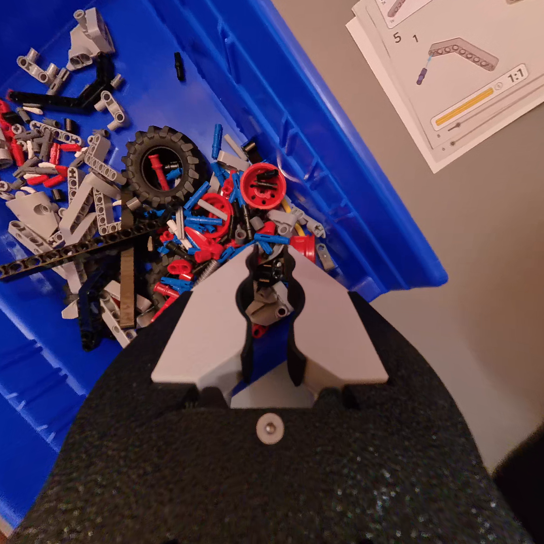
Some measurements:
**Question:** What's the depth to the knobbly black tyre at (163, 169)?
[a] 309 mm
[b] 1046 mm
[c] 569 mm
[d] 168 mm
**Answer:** d

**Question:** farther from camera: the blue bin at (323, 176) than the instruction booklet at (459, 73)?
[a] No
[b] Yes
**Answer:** a

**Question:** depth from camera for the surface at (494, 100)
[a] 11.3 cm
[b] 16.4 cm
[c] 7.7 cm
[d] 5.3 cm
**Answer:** b

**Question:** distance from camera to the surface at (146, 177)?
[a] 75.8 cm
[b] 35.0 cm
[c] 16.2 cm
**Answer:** c

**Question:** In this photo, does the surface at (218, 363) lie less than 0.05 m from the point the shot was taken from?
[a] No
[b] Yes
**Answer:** a

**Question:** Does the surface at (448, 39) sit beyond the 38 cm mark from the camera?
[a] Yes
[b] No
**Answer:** b

